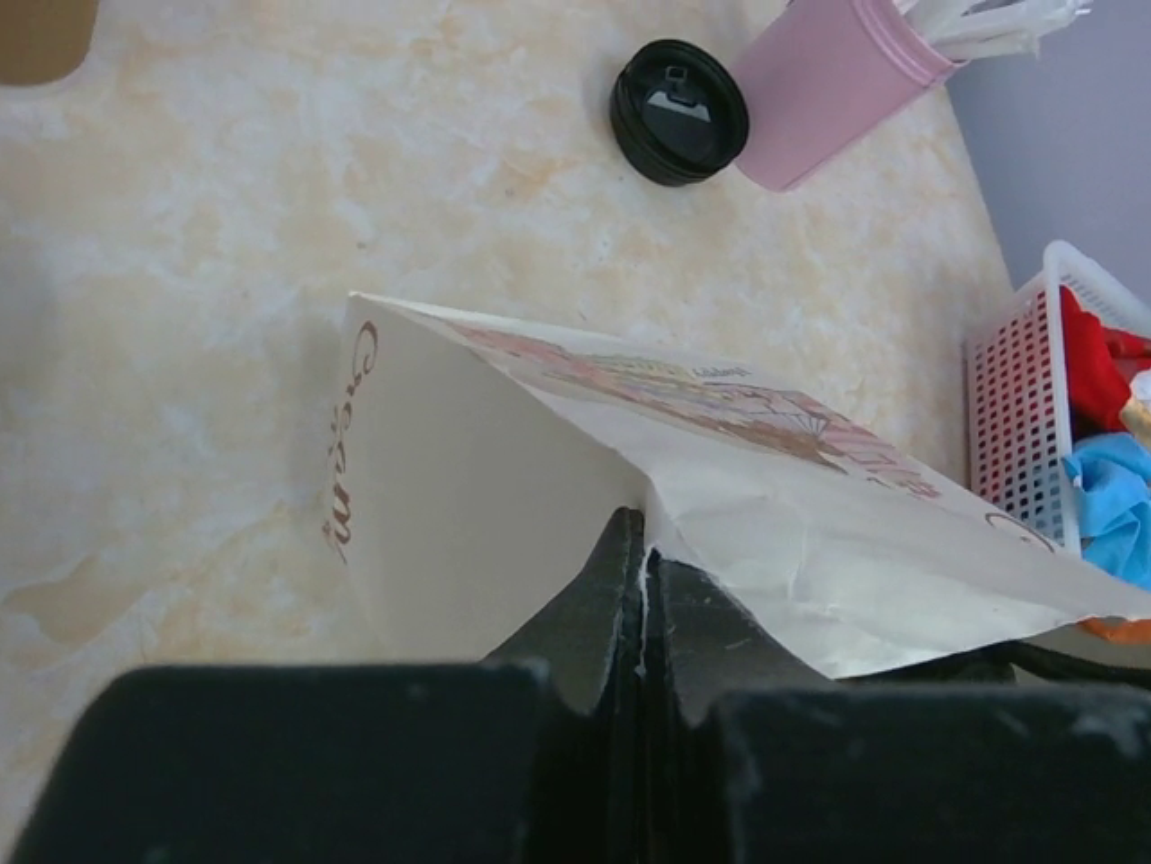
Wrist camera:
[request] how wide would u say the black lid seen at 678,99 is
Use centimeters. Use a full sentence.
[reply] The black lid seen at 678,99 is approximately 9.0 cm in width.
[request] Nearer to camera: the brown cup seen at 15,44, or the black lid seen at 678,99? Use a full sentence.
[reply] Measured from the camera, the closer of the brown cup seen at 15,44 and the black lid seen at 678,99 is the brown cup.
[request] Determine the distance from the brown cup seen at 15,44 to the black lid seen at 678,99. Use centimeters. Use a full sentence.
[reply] The segment joining the brown cup seen at 15,44 and the black lid seen at 678,99 has a length of 35.7 cm.
